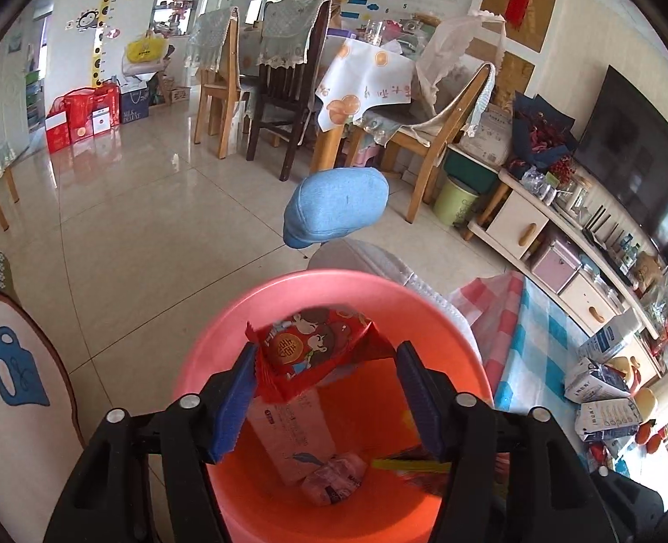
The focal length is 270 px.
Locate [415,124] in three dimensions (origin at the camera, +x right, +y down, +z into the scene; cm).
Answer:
(36.5, -65.8, 105.2)

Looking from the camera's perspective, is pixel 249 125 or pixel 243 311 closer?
pixel 243 311

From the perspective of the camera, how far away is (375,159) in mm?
1719

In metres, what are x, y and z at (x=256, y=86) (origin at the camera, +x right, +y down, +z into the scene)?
(-0.405, -0.976, 1.153)

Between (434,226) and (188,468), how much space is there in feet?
4.937

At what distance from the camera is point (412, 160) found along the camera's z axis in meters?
1.645

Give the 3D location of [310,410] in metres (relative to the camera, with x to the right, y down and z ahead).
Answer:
(-0.028, 0.164, 0.293)

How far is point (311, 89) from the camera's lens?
0.963 meters

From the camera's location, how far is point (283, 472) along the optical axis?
0.848 feet

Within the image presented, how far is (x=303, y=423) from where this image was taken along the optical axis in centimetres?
28.5

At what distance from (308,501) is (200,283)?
28.49 inches

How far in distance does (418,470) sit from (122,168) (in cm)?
183.2

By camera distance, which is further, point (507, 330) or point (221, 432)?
point (507, 330)

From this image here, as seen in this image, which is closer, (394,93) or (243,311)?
(243,311)

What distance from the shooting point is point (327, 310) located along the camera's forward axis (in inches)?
4.91

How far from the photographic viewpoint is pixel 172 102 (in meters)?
2.186

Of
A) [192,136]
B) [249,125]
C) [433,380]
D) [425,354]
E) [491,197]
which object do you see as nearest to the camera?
[433,380]

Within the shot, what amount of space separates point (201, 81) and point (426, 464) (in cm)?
186.2

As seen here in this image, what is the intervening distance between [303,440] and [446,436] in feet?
0.911

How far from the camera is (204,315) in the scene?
0.723 meters

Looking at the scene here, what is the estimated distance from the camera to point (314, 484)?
0.858ft

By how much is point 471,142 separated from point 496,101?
353mm

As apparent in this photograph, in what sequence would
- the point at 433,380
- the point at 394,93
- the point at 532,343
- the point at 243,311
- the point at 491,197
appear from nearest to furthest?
1. the point at 433,380
2. the point at 243,311
3. the point at 532,343
4. the point at 394,93
5. the point at 491,197
